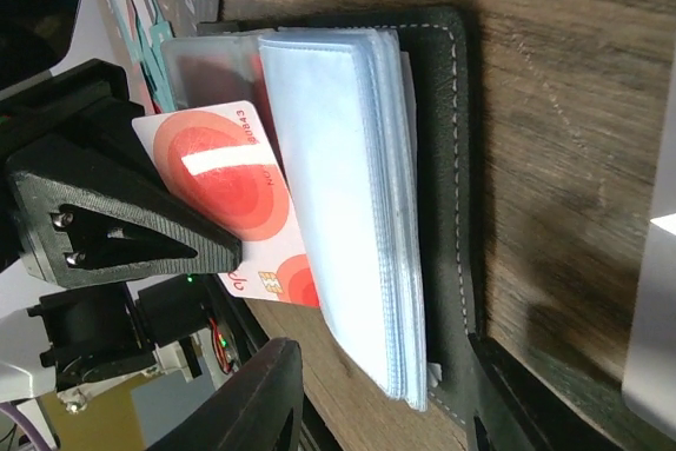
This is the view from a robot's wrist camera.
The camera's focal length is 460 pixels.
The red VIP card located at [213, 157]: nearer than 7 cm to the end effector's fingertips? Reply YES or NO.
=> NO
